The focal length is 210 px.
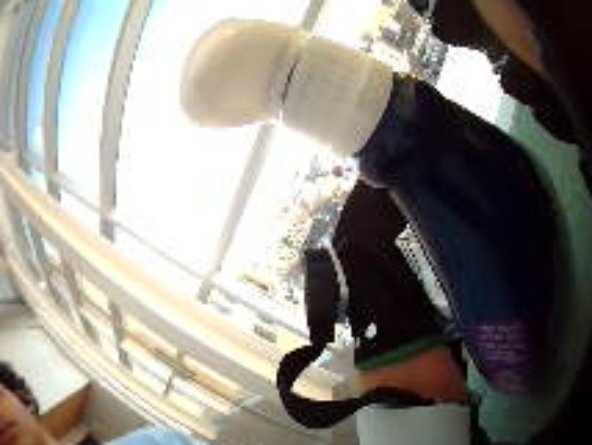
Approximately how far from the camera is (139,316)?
1.004 meters

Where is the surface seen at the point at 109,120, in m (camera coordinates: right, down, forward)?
(-1.375, -0.870, 1.171)

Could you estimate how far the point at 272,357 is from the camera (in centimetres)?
111.6

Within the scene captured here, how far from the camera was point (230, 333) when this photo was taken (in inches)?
44.57

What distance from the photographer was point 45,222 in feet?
3.048

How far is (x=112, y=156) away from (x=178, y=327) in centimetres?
150.1

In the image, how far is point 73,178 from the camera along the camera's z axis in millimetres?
1548

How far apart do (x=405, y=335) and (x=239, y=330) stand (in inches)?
40.40

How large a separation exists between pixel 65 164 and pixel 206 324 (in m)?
2.527

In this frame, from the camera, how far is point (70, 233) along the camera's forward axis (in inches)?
40.35

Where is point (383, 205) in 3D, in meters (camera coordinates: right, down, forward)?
(0.190, -0.038, 0.468)

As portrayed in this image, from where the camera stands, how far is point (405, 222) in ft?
1.489

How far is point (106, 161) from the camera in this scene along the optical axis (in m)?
1.297

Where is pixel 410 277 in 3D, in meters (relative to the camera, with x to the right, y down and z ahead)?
(0.253, 0.112, 0.443)

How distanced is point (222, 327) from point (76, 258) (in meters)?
1.179

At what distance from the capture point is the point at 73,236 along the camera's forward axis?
3.355 ft
